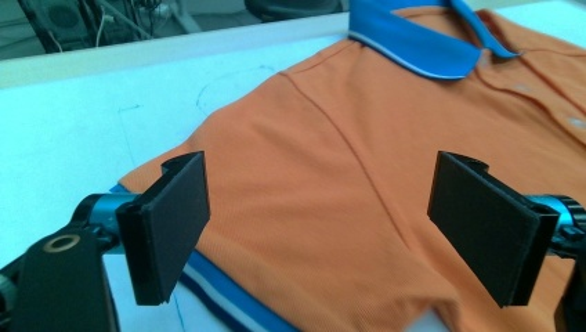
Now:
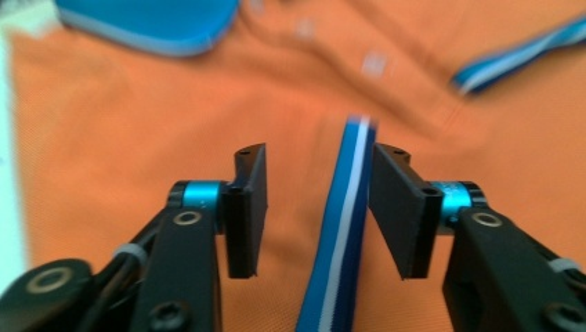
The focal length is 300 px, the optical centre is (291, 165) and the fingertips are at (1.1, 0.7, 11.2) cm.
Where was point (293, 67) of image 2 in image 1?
[516, 106]
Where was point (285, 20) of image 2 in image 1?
[502, 80]
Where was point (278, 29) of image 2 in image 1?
[499, 83]
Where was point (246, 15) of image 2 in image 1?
[477, 67]
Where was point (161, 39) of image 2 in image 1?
[421, 65]
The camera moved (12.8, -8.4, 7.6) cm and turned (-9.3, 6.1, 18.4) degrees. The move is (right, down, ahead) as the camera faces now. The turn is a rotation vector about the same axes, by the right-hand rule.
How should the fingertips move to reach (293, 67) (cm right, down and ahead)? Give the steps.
Same point in image 1: (516, 106)
Lens distortion: small
Without the rotation = (516, 106) rotated by (9.3, -6.1, -18.4) degrees = (445, -4)
Disparity in x = 445 - 293 = 152 px
Pixels from centre = 445 - 291 = 154 px
Depth = (focal length × move right - pixels from centre × move ahead) / disparity = (300 × 12.8 - 154 × 7.6) / 152 = (3840 - 1170.4) / 152 = 2669.6 / 152 = 17.6 cm
Right of the camera = (x - centre x) × depth / focal length = (293 - 291) × 17.6 / 300 = 0.1 cm
Down from the camera = (y - centre y) × depth / focal length = (67 - 165) × 17.6 / 300 = -5.7 cm
From the fingertips = (right, down, depth) - fingertips = (0.1, -5.7, 17.6) - (1.1, 0.7, 11.2) = (-1.0, -6.4, 6.4) cm
Between the fingers? no
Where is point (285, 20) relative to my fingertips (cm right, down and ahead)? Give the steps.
Same point in image 1: (502, 80)
Lens distortion: small
Without the rotation = (502, 80) rotated by (9.3, -6.1, -18.4) degrees = (427, -28)
Disparity in x = 427 - 285 = 142 px
Pixels from centre = 427 - 291 = 136 px
Depth = (focal length × move right - pixels from centre × move ahead) / disparity = (300 × 12.8 - 136 × 7.6) / 142 = (3840 - 1033.6) / 142 = 2806.4 / 142 = 19.8 cm
Right of the camera = (x - centre x) × depth / focal length = (285 - 291) × 19.8 / 300 = -0.4 cm
Down from the camera = (y - centre y) × depth / focal length = (20 - 165) × 19.8 / 300 = -9.6 cm
From the fingertips = (right, down, depth) - fingertips = (-0.4, -9.6, 19.8) - (1.1, 0.7, 11.2) = (-1.5, -10.3, 8.6) cm
Between the fingers? no
